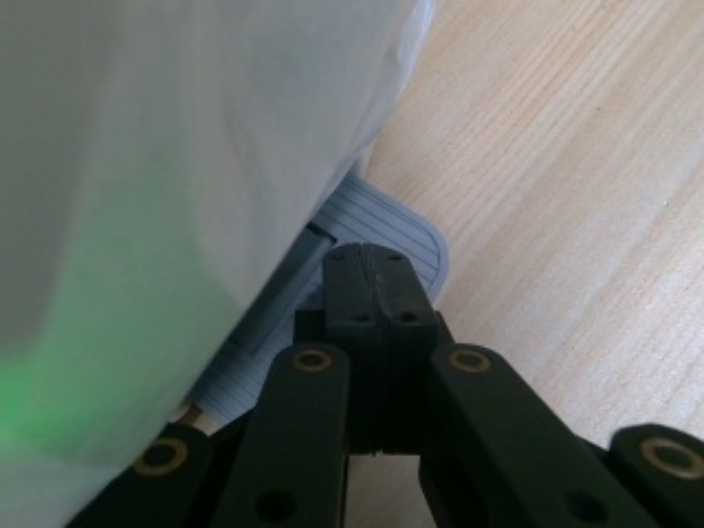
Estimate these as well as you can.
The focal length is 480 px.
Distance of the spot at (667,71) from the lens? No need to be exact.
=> 0.14 m
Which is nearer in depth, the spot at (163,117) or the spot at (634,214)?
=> the spot at (163,117)
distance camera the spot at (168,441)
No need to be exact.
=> 0.06 m
